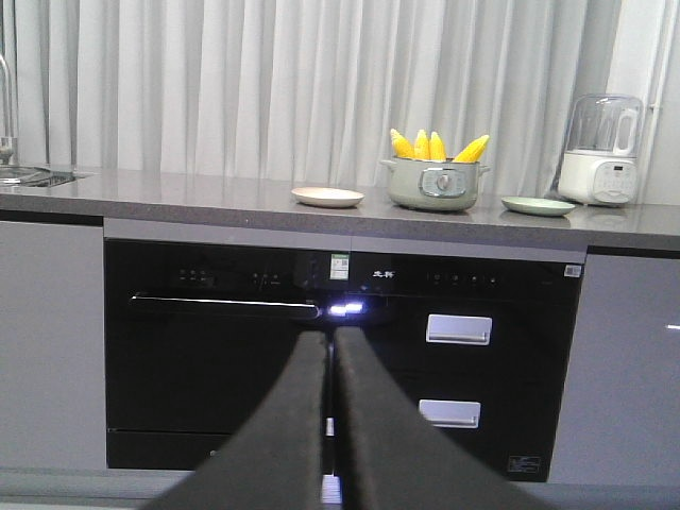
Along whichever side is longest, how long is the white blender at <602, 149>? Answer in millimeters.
around 348mm
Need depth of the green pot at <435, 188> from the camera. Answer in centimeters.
around 131.6cm
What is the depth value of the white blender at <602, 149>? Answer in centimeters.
around 172.6cm
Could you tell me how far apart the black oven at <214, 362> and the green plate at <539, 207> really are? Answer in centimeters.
around 93.0cm
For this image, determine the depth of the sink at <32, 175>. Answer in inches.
around 58.2in
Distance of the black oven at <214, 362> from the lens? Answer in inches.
around 50.9in
